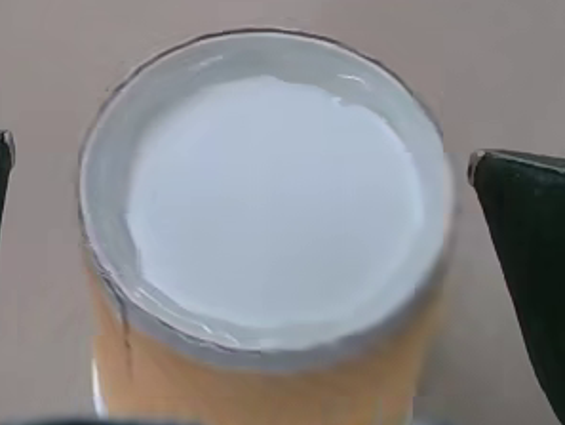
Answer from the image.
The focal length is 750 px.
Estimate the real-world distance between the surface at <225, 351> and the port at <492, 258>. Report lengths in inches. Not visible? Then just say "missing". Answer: missing
